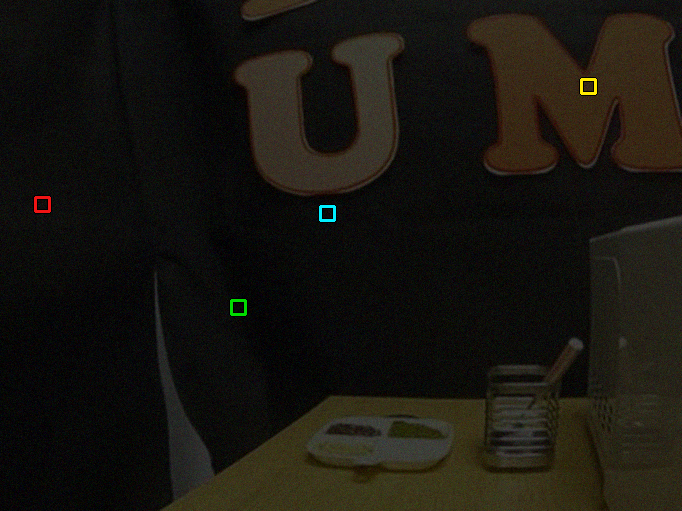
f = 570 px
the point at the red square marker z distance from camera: 76.5 cm
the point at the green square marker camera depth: 107.1 cm
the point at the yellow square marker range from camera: 81.6 cm
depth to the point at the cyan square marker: 94.8 cm
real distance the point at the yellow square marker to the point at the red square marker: 89.3 cm
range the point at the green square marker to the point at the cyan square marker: 29.2 cm
